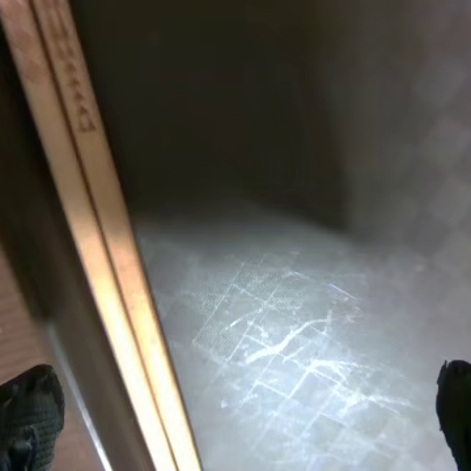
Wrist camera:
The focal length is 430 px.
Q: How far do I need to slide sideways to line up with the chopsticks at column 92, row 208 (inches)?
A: left: 1.7
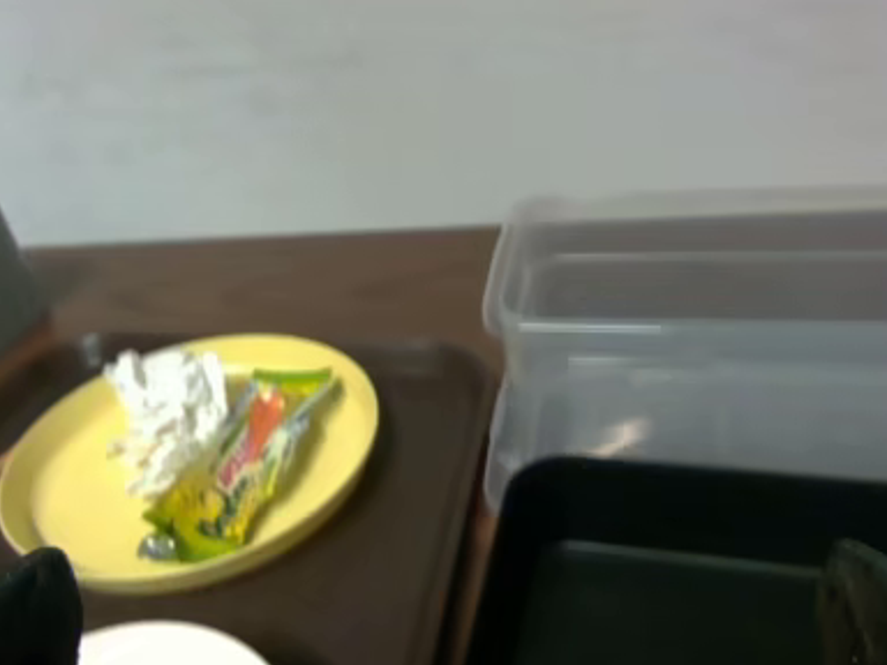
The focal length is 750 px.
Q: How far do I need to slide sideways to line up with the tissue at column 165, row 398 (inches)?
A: left: 5.4
